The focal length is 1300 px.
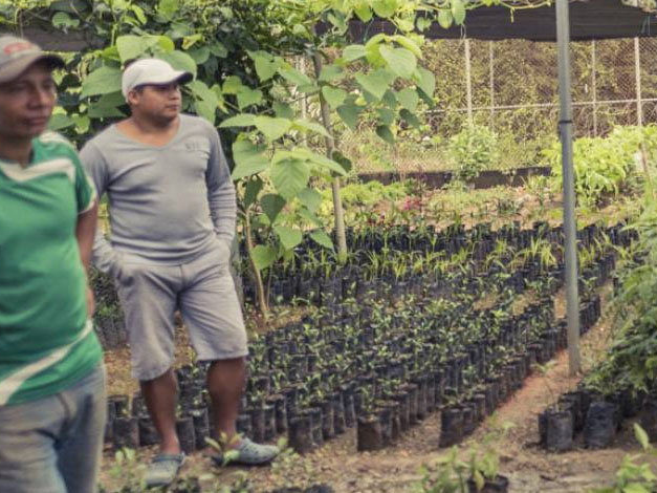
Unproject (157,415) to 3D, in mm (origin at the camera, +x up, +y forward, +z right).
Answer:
(-640, 4935, -646)

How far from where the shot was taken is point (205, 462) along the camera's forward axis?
5.34 meters

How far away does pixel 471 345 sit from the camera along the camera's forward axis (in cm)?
657

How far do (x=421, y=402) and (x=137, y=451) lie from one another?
4.30 feet

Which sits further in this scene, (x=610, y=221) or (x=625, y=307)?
(x=610, y=221)

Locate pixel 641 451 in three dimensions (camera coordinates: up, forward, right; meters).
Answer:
(-0.83, 5.25, 1.26)

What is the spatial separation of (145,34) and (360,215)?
12.9 ft

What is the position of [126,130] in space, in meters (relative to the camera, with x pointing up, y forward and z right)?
(0.43, 4.81, -0.75)

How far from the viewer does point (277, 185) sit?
20.3 feet

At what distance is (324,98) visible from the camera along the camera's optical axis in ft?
23.0

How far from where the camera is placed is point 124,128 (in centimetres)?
482

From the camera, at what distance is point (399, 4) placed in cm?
755

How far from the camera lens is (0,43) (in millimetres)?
2894

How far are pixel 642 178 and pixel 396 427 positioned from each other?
7.71m

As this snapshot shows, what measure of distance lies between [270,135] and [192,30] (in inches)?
37.9

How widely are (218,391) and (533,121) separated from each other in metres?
13.2

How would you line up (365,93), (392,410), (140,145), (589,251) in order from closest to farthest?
(140,145) < (392,410) < (365,93) < (589,251)

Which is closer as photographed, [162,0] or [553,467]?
[553,467]

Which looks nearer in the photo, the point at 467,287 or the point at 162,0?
the point at 162,0

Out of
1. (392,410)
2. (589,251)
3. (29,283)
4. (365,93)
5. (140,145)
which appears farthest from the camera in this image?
(589,251)

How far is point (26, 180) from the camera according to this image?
9.59ft

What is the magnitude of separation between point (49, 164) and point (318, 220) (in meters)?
4.06

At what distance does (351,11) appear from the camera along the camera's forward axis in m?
7.42
